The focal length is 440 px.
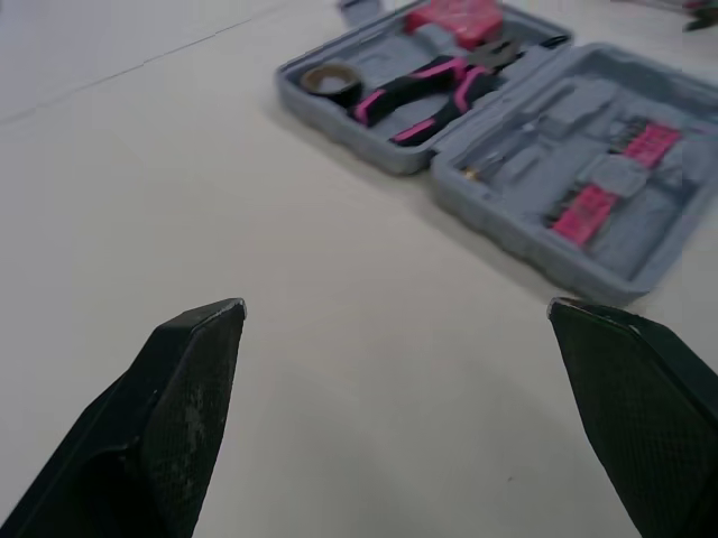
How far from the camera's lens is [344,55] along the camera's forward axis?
1.016ft

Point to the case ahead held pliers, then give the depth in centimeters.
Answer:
(415, 94), 28.3 centimeters

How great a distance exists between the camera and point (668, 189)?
0.24m

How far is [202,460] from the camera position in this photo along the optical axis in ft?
0.24

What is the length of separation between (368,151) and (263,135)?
0.07 m

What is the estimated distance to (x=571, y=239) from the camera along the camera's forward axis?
0.681 ft

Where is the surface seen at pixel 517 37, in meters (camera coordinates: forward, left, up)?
(0.338, -0.118, 0.180)

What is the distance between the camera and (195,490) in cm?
7.0

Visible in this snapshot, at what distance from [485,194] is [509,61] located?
0.14m

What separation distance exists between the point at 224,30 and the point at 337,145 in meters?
0.18

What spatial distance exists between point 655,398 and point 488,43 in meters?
0.33

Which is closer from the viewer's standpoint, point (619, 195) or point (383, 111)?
point (619, 195)

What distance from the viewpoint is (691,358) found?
6.5 cm

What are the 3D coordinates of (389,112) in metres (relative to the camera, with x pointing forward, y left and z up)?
(0.275, -0.016, 0.098)

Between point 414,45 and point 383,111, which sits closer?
point 383,111

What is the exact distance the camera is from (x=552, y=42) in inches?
12.37

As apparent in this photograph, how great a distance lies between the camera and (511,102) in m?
0.27

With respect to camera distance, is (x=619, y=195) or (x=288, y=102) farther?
(x=288, y=102)
